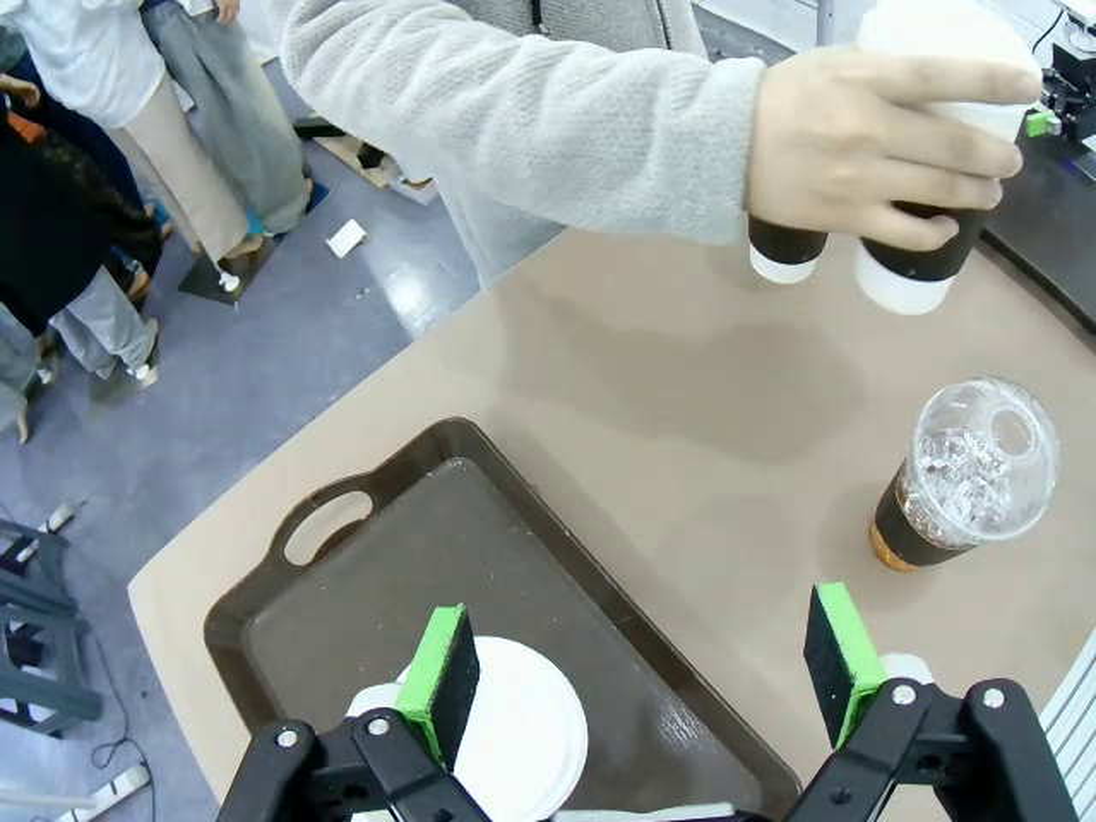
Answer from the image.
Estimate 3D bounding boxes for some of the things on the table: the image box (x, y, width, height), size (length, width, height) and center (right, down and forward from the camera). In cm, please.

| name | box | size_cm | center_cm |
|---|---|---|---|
| clear plastic cup | [870, 378, 190, 192] | [8.8, 8.3, 16.7] | [24.1, 5.4, 32.4] |

